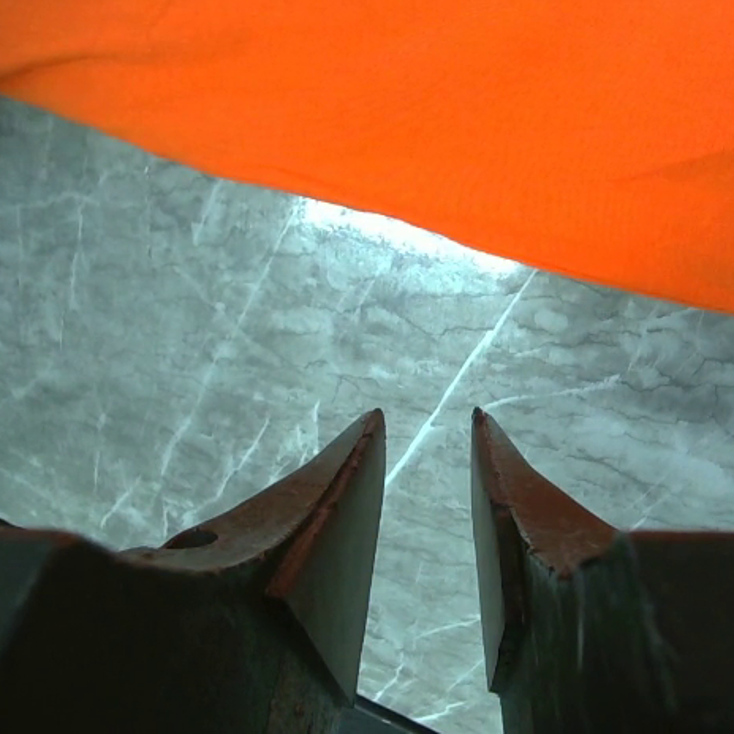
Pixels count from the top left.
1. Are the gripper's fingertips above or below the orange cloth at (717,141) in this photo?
below
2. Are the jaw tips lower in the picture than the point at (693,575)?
no
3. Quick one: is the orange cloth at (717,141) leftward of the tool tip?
no
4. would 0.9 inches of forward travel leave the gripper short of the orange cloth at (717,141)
yes
